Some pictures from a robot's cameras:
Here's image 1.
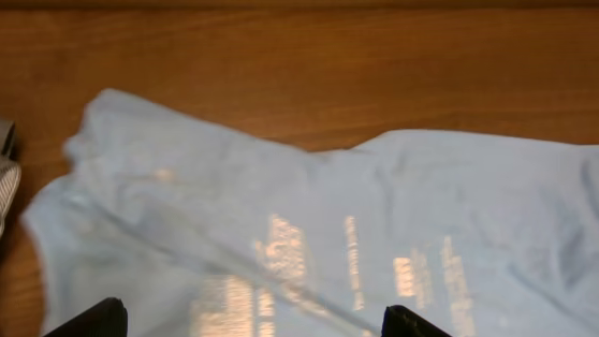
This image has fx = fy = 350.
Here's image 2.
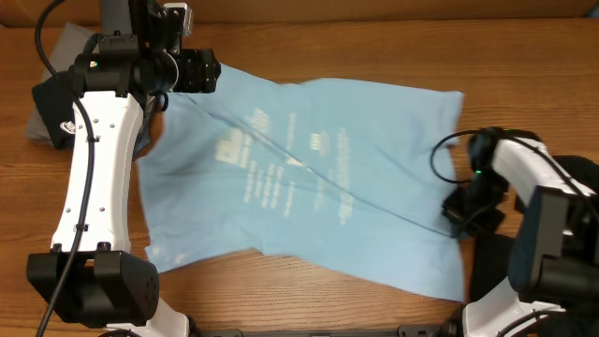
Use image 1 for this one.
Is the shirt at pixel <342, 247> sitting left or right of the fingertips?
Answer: Right, no doubt.
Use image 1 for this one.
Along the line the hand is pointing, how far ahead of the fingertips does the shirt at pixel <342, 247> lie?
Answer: That'd be 23.9 cm.
